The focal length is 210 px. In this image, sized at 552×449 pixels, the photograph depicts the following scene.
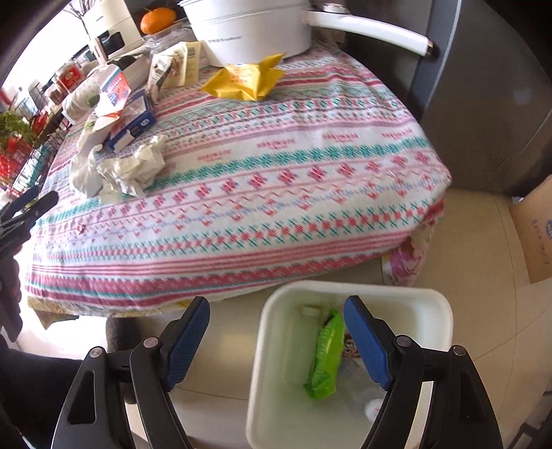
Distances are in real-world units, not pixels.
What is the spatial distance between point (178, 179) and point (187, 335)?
0.610 ft

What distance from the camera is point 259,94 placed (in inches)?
8.20

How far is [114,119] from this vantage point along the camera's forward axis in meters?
0.218

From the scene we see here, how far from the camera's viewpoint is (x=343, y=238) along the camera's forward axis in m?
0.171

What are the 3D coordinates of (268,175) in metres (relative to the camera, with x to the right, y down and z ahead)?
(-0.009, -0.065, 0.196)

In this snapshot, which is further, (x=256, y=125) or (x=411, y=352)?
(x=256, y=125)

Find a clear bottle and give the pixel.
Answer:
(367,399)

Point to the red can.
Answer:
[350, 347]

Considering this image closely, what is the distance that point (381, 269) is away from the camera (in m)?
0.396

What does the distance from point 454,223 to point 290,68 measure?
1.902ft

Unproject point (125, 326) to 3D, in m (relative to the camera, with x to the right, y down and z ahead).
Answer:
(-0.412, 0.224, 0.433)

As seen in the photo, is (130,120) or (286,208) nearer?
(286,208)

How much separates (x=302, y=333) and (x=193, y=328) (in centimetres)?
29.5

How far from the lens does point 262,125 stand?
222 millimetres

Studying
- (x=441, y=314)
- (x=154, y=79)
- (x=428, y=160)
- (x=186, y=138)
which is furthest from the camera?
(x=154, y=79)

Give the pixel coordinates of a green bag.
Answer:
(326, 356)

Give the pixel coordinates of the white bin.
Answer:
(273, 373)

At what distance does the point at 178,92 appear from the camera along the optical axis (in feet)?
0.950

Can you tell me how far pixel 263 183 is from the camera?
7.63 inches

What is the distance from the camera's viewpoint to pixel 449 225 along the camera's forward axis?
459 millimetres

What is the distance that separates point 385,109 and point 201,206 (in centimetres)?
25.4
